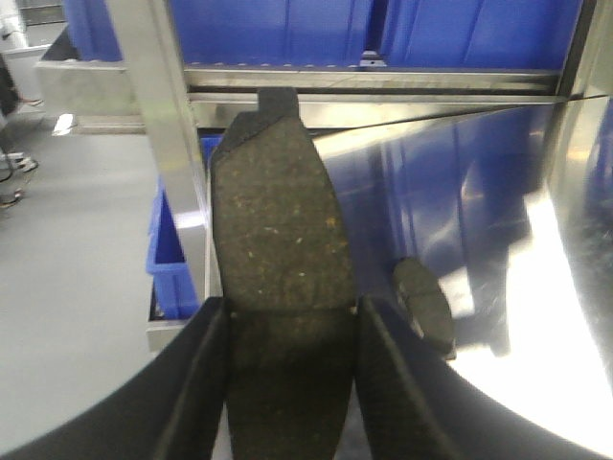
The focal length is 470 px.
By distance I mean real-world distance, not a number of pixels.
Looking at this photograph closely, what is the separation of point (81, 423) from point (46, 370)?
149.4 centimetres

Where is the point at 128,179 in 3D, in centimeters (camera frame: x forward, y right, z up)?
(209.5, -73.0, 14.2)

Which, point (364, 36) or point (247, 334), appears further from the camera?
point (364, 36)

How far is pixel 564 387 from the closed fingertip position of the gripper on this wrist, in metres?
0.324

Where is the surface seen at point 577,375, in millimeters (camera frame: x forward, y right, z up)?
(363, 214, -124)

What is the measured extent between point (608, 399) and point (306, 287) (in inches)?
13.64

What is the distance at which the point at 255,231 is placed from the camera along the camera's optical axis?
0.364ft

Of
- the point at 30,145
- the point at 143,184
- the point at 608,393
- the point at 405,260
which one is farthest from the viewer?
the point at 30,145

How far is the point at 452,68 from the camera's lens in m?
0.730

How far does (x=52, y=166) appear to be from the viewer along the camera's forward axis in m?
2.210

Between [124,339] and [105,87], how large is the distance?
0.969m

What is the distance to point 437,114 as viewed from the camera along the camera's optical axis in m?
0.710

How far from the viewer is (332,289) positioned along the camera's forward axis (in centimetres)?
11.1

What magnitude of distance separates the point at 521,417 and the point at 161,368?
5.9cm

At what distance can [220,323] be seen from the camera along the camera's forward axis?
0.333ft

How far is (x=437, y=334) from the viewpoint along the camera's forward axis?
1.273 ft

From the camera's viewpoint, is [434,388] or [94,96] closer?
[434,388]

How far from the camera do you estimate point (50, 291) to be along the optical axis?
1.578 metres

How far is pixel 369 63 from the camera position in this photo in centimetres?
77.8

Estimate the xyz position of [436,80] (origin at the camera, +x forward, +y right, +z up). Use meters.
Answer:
(0.718, 0.213, 0.198)

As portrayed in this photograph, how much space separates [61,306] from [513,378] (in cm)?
148.8

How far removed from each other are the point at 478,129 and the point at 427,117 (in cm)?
7.6

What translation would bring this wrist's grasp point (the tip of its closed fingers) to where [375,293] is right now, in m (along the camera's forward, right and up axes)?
(0.317, 0.074, -0.045)

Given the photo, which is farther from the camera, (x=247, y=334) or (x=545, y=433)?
(x=247, y=334)

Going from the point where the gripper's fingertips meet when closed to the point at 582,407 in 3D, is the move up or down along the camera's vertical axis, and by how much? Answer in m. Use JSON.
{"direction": "down", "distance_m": 0.110}

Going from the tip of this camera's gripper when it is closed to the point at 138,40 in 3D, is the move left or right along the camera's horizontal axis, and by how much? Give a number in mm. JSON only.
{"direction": "left", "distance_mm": 188}

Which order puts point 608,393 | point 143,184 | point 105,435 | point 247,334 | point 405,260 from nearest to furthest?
point 105,435 < point 247,334 < point 608,393 < point 405,260 < point 143,184
